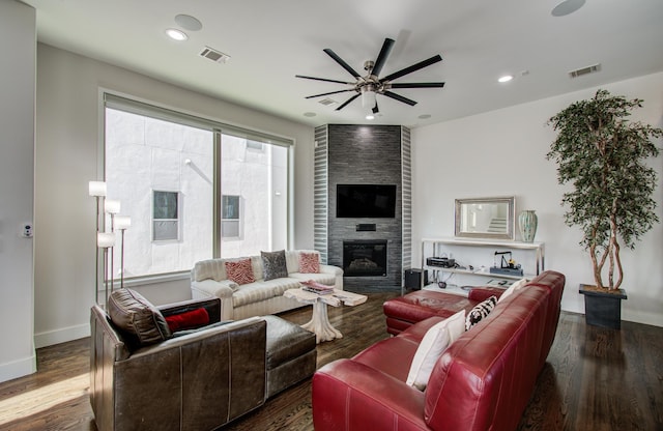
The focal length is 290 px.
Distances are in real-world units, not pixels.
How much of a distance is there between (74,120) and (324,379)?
3.87 metres

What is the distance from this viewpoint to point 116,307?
166 centimetres

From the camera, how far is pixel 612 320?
3.46m

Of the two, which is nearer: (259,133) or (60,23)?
(60,23)

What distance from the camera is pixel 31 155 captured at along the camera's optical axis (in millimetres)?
2518

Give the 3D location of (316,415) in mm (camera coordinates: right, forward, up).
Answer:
(-76, 1448, -1018)

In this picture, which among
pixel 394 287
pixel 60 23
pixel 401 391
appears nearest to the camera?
pixel 401 391

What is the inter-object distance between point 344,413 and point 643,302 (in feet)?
15.0

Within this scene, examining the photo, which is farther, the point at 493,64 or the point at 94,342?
the point at 493,64

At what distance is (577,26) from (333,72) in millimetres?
2431

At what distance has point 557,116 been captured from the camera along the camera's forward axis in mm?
3916

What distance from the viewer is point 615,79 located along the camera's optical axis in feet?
12.2

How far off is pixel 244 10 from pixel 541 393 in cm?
397

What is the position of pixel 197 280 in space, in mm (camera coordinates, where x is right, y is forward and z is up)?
(-1776, 3775, -857)

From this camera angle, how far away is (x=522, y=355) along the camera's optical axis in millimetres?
1293

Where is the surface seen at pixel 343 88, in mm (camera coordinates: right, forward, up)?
(170, 4059, 1806)

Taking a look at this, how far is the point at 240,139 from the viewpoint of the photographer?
480 centimetres

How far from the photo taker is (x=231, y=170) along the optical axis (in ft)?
15.3

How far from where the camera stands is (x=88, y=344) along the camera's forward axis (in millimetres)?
3066

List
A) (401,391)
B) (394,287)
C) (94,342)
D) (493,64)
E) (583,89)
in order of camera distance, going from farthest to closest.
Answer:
(394,287), (583,89), (493,64), (94,342), (401,391)

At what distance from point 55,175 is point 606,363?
19.2ft

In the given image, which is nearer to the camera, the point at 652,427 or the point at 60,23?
the point at 652,427

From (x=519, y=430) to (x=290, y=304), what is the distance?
117 inches
